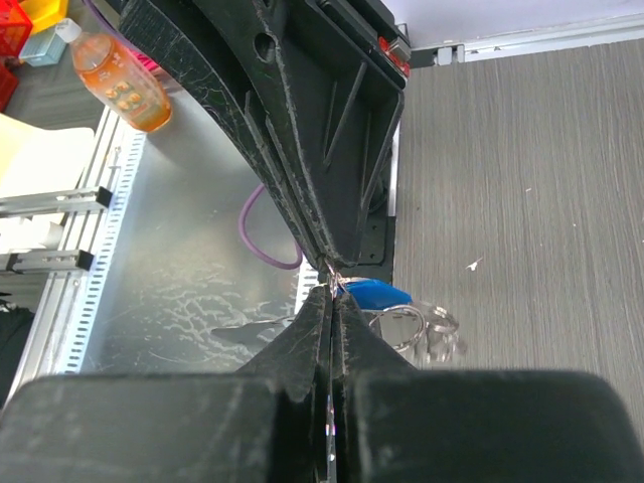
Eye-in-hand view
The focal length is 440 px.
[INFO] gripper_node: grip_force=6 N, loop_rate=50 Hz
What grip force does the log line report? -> The log line reports a grip force of 6 N.
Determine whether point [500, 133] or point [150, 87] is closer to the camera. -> Point [500, 133].
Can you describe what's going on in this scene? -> Black gripper jaws are in the foreground, with a larger black mechanical part reaching in from above. Behind them is a grey metal work surface with a purple cable and a few items on it. A grey floor fills much of the right side.
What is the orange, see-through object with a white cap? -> It is a plastic bottle.
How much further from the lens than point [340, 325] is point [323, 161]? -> About 5.4 cm.
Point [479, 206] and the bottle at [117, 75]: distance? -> About 57.7 cm.
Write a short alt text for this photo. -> Close view of black gripper parts above a metal work surface, with a grey floor to the right.
